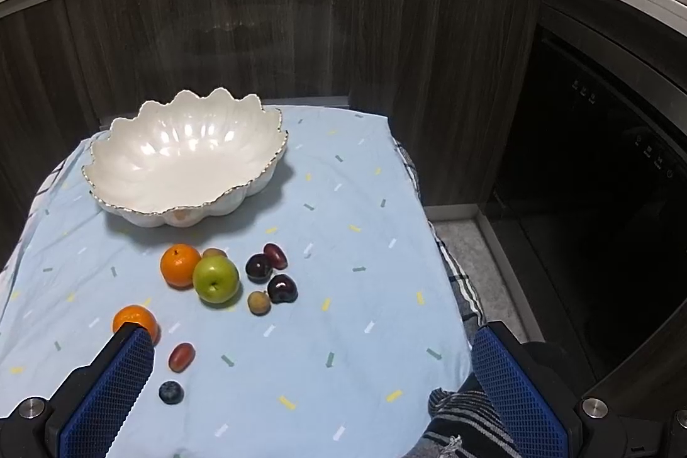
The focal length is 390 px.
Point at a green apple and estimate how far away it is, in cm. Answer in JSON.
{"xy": [217, 277], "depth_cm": 36.3}
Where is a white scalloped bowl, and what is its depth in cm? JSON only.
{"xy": [185, 160], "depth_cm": 56.3}
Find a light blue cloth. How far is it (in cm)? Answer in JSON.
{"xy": [301, 404], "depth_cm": 30.2}
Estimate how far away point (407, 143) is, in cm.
91.0
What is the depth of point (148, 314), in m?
0.341
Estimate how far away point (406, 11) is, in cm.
68.7
